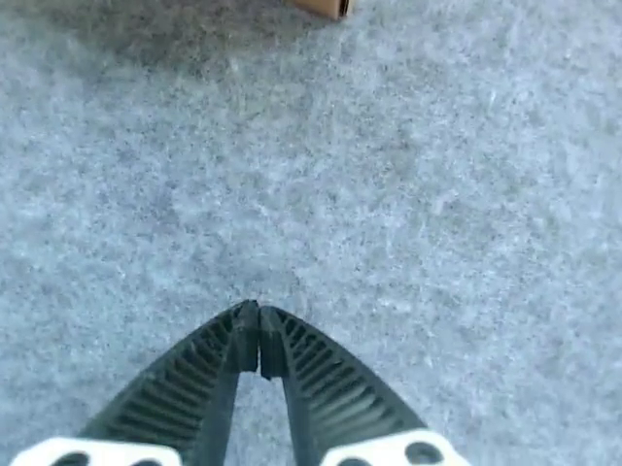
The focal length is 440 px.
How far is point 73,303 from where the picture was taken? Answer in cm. 13.9 cm
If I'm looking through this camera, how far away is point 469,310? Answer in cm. 14.2 cm
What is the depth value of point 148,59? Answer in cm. 15.4 cm
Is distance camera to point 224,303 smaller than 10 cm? no
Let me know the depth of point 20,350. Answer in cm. 13.6 cm
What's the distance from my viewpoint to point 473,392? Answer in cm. 13.8 cm
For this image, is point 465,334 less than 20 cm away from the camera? yes
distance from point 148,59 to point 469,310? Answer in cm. 13.7 cm
